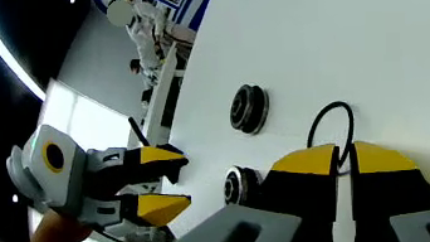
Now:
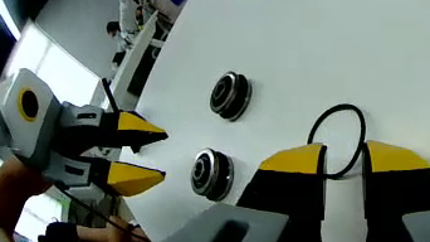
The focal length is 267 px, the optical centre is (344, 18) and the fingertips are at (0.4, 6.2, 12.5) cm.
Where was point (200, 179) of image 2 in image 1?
[231, 198]
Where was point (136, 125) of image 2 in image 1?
[157, 156]
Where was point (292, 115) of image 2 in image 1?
[305, 119]
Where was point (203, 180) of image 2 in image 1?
[233, 199]
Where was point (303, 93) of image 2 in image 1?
[314, 93]
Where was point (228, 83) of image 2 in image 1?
[243, 97]
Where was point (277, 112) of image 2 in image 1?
[292, 119]
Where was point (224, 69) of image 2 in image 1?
[240, 84]
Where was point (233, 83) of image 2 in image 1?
[248, 96]
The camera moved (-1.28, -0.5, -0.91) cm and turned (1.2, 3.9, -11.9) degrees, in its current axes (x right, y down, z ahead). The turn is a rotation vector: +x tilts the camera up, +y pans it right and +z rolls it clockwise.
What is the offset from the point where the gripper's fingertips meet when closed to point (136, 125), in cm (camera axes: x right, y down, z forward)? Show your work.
Match in image 1: (157, 156)
Lens distortion: noticeable, but triangulation still works here
Without the rotation = (157, 156) rotated by (-1.2, -3.9, 11.9) degrees = (99, 125)
Shift in x = 99 - 136 = -37 px
Pixels from centre = 99 - 344 = -245 px
Depth = (focal length * move right - pixels from centre * move ahead) / shift = (267 * (-1.28) - (-245) * (-0.91)) / (-37) = (-341.76 - 222.95) / (-37) = -564.71 / (-37) = 15.3 cm
Right of the camera ≈ -16.8 cm
Down from the camera ≈ 8.6 cm
Offset = (right, down, depth) - fingertips = (-16.8, 8.6, 15.3) - (0.4, 6.2, 12.5) = (-17.2, 2.4, 2.8) cm
Would closing now pinch that exact spot? no
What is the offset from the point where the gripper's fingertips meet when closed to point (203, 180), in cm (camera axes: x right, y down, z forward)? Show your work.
Match in image 1: (233, 199)
Lens distortion: noticeable, but triangulation still works here
Without the rotation = (233, 199) rotated by (-1.2, -3.9, 11.9) degrees = (171, 184)
Shift in x = 171 - 203 = -32 px
Pixels from centre = 171 - 344 = -173 px
Depth = (focal length * move right - pixels from centre * move ahead) / shift = (267 * (-1.28) - (-173) * (-0.91)) / (-32) = (-341.76 - 157.43) / (-32) = -499.19 / (-32) = 15.6 cm
Right of the camera ≈ -10.9 cm
Down from the camera ≈ 12.4 cm
Offset = (right, down, depth) - fingertips = (-10.9, 12.4, 15.6) - (0.4, 6.2, 12.5) = (-11.3, 6.2, 3.1) cm
Would closing now pinch that exact spot? no
